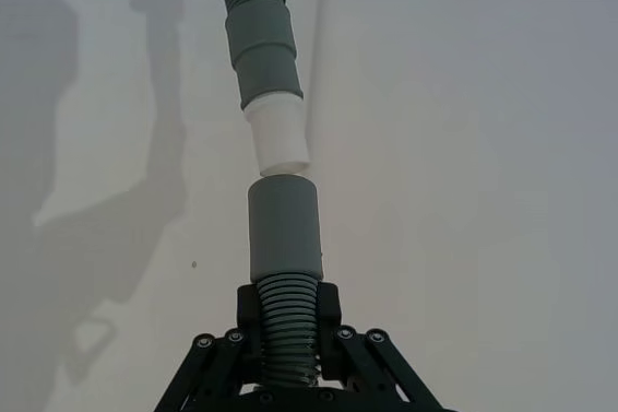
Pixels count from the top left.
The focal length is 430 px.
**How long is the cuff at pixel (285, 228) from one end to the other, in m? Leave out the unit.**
0.041

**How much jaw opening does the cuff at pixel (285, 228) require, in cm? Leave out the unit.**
2.8

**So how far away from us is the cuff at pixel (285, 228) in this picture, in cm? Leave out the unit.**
17.0

